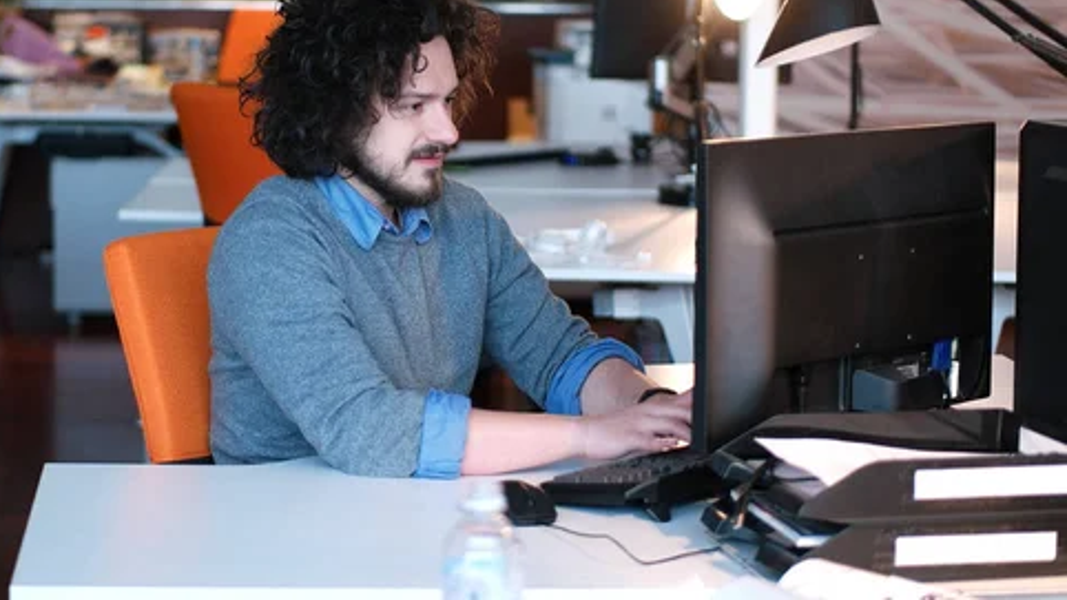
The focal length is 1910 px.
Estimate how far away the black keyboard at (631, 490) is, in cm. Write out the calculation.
Opposite edges: (554, 503), (721, 478)
Actual size ≈ 17.7 cm
Size in the image = √((721 - 554)² + (503 - 478)²) = 169 px
Depth = focal length · actual size / size in the image = 1910 · 17.7 / 169 = 200.0 cm
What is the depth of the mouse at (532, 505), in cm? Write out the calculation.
Opposite edges: (505, 503), (554, 503)
Actual size ≈ 5.1 cm
Size in the image = 554 - 505 = 49 px
Depth = focal length · actual size / size in the image = 1910 · 5.1 / 49 = 198.8 cm
